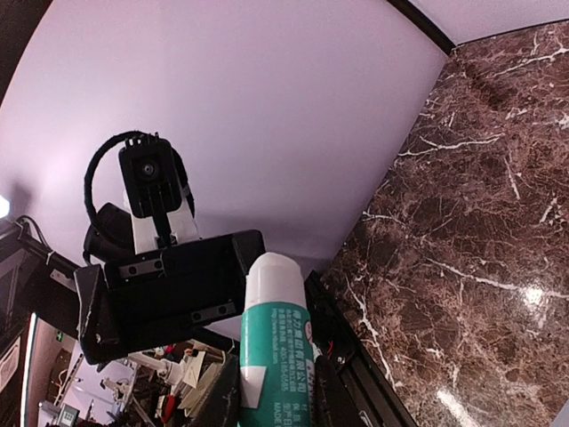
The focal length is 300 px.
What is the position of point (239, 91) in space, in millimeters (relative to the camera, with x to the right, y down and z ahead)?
(-80, -266, 622)

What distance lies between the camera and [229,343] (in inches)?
30.12

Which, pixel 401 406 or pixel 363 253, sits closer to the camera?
pixel 401 406

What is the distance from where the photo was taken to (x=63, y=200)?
23.75 inches

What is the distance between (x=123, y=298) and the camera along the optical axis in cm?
19.1

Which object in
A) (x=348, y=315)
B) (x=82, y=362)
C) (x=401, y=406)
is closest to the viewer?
(x=401, y=406)

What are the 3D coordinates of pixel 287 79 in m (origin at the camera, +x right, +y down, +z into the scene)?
(0.025, -0.299, 0.634)

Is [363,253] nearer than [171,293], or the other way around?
[171,293]

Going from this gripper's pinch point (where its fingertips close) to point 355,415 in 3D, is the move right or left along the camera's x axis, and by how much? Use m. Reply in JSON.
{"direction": "right", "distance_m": 0.018}

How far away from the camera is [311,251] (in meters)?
0.74

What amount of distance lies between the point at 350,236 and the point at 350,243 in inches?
0.85

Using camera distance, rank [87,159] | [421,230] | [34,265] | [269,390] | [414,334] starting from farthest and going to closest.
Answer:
[34,265] → [87,159] → [421,230] → [414,334] → [269,390]

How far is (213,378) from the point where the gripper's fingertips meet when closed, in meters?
0.79

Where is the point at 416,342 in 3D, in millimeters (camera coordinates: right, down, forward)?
(200, 184, 378)

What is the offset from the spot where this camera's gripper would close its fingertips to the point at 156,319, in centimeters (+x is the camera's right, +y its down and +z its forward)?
(-8.5, 2.3, 10.2)

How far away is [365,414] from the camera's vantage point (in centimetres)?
37.4

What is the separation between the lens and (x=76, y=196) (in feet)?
1.99

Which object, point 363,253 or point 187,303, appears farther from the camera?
point 363,253

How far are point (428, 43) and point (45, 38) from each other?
3.206 feet

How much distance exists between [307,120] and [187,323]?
1.840 feet

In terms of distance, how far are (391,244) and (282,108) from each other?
1.207 feet

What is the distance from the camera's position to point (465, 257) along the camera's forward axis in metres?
0.38

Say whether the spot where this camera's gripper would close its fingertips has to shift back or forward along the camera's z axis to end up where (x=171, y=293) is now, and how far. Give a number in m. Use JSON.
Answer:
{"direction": "forward", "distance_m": 0.110}

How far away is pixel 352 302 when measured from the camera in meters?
0.56

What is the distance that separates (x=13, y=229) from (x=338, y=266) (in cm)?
79.2

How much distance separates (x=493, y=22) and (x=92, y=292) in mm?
830

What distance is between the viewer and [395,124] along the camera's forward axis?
0.70 meters
